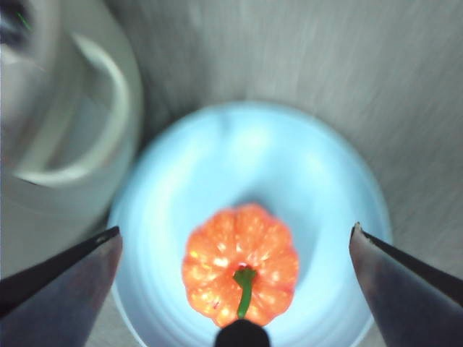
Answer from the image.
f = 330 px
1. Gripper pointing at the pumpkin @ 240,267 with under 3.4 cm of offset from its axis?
No
